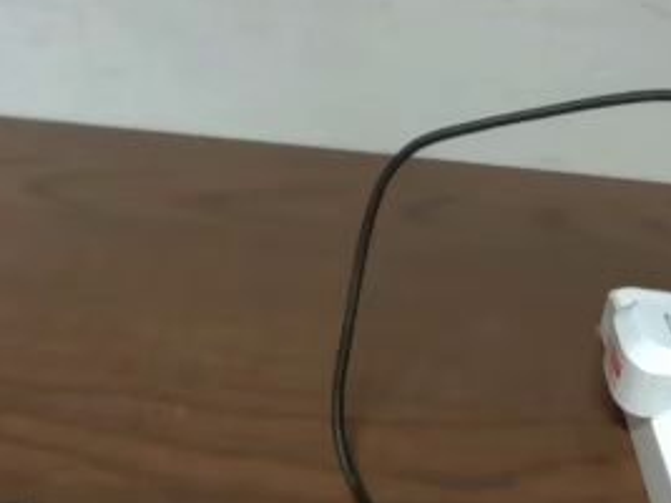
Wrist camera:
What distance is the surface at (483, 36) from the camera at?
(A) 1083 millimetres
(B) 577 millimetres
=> (B) 577 millimetres
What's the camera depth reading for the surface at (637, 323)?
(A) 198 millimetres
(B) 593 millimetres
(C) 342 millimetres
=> (C) 342 millimetres
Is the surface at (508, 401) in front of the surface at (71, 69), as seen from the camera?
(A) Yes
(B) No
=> (A) Yes
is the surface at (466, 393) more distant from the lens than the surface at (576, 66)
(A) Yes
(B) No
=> (B) No
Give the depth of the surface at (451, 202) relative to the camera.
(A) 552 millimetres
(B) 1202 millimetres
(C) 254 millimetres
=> (A) 552 millimetres
